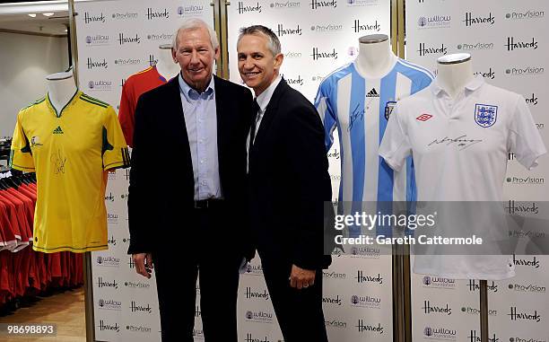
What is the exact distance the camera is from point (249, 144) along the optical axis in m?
2.59

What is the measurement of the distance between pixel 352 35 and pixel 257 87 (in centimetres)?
115

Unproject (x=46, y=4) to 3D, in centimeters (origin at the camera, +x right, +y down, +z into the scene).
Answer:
(-145, -106, 397)

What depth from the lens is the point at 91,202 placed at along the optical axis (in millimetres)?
3359

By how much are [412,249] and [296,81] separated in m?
1.27

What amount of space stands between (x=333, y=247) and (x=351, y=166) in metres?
0.47

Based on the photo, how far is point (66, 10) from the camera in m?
3.92

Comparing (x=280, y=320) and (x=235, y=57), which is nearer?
(x=280, y=320)

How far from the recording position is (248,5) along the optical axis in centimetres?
367

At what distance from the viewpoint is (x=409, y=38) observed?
3404mm

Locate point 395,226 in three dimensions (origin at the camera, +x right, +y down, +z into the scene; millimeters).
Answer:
(577, 266, 2988)

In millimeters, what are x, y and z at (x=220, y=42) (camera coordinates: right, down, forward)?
(-324, -766, 3732)

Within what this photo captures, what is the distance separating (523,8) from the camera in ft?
10.6

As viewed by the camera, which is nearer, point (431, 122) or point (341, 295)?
point (431, 122)

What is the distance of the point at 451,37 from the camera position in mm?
3342

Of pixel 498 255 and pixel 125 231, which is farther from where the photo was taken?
pixel 125 231

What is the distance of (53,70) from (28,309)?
15.2ft

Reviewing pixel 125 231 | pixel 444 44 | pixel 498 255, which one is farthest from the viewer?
pixel 125 231

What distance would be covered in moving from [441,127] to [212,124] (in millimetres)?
984

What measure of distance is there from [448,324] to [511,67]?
1.45 m

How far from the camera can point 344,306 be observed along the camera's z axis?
369 cm

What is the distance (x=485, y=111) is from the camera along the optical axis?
2541mm

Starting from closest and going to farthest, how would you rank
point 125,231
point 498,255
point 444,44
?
1. point 498,255
2. point 444,44
3. point 125,231
